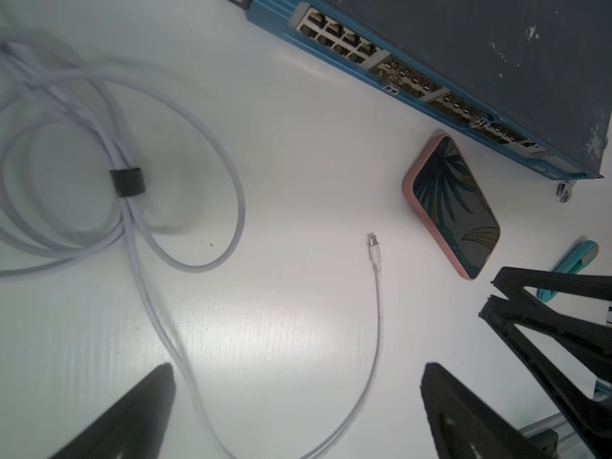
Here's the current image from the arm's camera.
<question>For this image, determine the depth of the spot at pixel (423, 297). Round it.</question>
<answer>I'd estimate 28cm.</answer>
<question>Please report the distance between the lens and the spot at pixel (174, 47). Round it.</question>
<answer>The spot at pixel (174, 47) sits about 16cm away.</answer>
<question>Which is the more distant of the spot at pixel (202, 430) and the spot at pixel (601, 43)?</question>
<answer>The spot at pixel (601, 43), it's more distant.</answer>
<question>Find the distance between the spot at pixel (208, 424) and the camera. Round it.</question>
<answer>Roughly 19cm.</answer>
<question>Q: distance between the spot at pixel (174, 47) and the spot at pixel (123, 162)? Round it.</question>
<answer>It's about 7cm.</answer>
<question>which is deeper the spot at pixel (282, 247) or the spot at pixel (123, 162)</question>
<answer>I'd go with the spot at pixel (282, 247).</answer>
